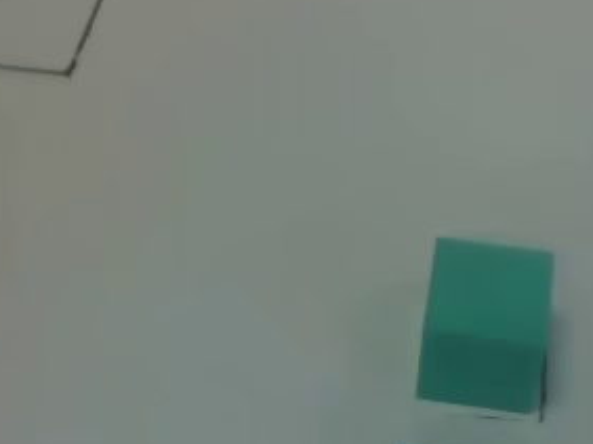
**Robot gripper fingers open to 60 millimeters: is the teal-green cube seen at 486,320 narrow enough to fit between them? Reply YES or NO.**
YES.

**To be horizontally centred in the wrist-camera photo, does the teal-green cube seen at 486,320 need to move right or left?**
Left.

